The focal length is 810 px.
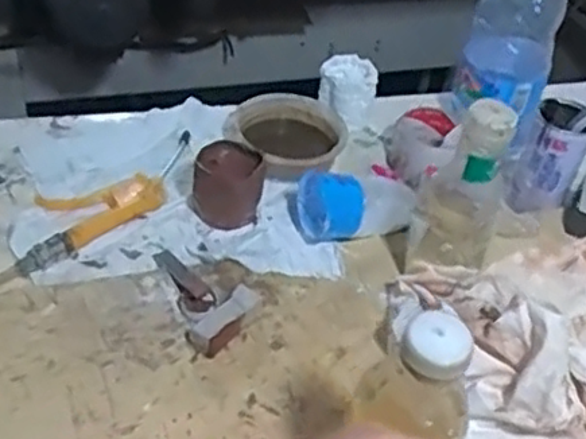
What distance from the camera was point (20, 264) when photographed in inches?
28.58

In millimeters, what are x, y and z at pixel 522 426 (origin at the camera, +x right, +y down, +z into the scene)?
(180, 163, 636)

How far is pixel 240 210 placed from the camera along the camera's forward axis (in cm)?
80.6

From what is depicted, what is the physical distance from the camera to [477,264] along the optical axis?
2.304 ft

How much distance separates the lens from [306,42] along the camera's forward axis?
186.6cm

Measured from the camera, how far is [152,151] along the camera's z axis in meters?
0.89

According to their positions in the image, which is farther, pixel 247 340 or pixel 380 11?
pixel 380 11

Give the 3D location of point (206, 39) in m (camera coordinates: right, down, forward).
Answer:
(-0.185, -0.387, 1.745)

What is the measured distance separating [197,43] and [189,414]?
4.020 ft

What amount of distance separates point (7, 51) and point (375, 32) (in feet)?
2.74

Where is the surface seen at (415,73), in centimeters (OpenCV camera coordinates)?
(31.7, -37.8, 209.3)

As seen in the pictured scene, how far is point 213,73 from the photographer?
6.148ft

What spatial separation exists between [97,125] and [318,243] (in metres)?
0.30

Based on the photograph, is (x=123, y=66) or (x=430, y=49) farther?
(x=430, y=49)

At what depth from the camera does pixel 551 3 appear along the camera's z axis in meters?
0.88

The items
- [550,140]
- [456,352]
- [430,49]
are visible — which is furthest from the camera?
[430,49]

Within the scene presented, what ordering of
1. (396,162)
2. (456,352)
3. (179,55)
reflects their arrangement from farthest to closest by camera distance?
(179,55), (396,162), (456,352)

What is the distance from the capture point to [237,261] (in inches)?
30.10

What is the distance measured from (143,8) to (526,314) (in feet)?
3.06

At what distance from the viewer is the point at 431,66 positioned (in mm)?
2077

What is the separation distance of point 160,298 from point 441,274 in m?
0.25

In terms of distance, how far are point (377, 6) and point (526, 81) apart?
985 mm

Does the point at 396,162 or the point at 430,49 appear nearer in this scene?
the point at 396,162
